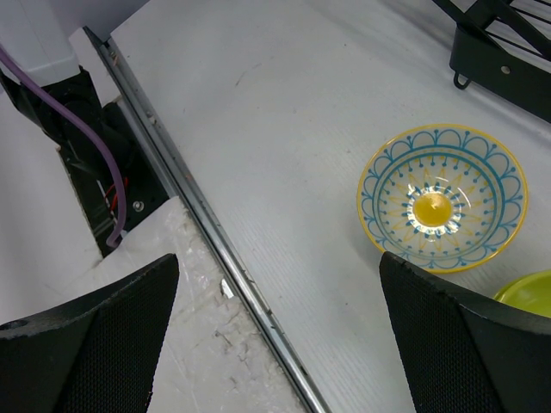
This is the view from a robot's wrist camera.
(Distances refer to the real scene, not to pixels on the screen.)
| distance the spot at pixel (2, 322) to the spot at pixel (532, 109) | 65 cm |
| distance the spot at pixel (285, 89) to the spot at pixel (289, 273) | 22 cm |
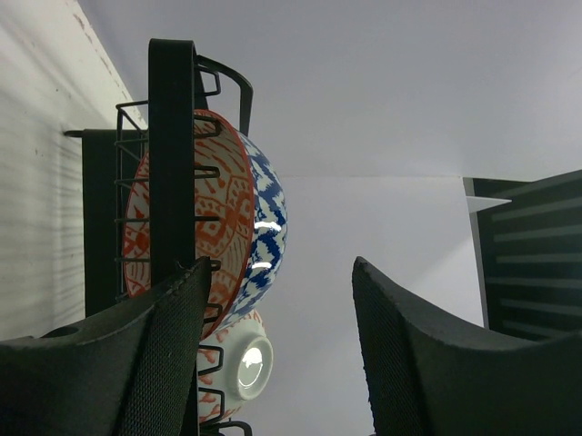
| distance the spot at pixel (557, 165) to the spot at pixel (418, 283) | 55 cm |
| distance the spot at pixel (431, 390) to the spot at pixel (279, 303) | 101 cm |
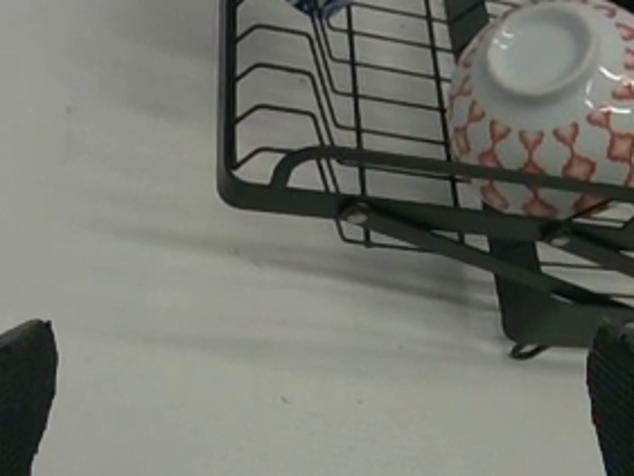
| distance the spot at pixel (113, 228) to the spot at pixel (224, 186) | 13 cm |
| distance the spot at pixel (553, 344) to the spot at pixel (147, 30) | 30 cm |
